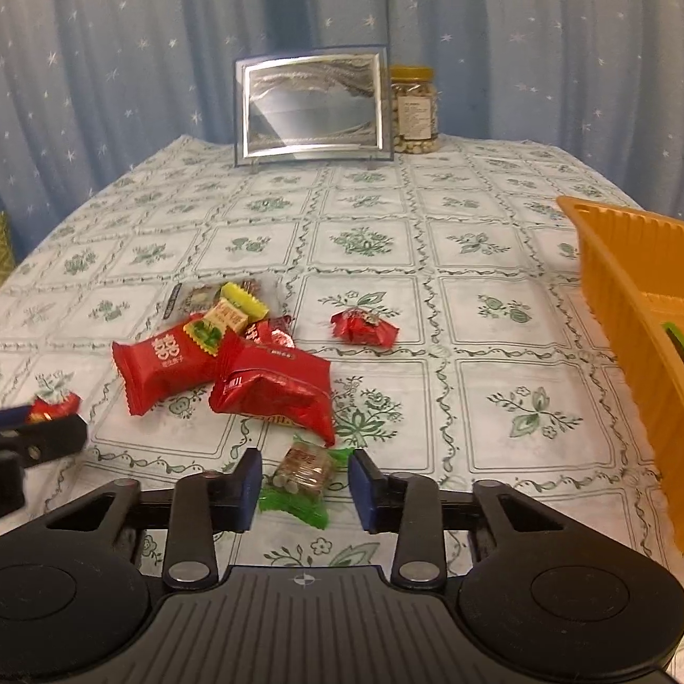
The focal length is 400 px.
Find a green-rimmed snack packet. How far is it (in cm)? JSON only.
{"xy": [297, 485], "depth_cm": 15.6}
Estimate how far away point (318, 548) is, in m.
0.149
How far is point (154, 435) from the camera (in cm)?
20.0
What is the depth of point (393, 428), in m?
0.187
